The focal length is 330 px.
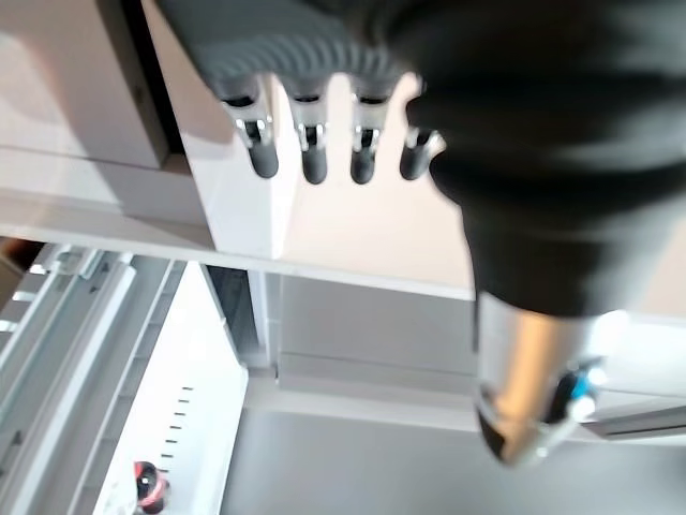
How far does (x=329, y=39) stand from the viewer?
0.06 m

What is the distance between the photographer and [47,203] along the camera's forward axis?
214mm

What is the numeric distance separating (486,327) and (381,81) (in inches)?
2.70

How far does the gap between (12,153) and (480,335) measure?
0.25m

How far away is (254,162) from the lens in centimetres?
13.3

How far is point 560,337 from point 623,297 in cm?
1.3

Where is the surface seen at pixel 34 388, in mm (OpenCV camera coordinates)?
(-230, 82, 244)

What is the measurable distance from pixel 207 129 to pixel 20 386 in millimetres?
253

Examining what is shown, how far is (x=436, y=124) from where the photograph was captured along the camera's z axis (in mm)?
60

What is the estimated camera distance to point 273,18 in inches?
2.43

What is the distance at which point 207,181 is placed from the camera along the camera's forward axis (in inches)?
6.50

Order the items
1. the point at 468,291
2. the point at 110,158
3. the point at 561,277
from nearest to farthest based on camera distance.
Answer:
the point at 561,277 < the point at 110,158 < the point at 468,291

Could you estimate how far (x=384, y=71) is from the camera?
0.08 metres

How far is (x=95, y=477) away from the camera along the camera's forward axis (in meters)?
0.22

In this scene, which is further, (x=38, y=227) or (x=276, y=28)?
(x=38, y=227)

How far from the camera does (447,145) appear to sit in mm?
63

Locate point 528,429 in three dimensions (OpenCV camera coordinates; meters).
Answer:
(0.047, 0.040, 0.089)

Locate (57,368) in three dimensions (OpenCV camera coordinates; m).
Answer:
(-0.219, 0.069, 0.251)

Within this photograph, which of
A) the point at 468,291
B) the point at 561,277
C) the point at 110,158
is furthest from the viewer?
the point at 468,291

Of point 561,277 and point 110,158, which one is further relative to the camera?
point 110,158

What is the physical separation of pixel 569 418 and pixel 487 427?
0.074 feet

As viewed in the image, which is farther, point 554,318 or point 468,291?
point 468,291

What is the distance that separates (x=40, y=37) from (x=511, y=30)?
0.589 feet
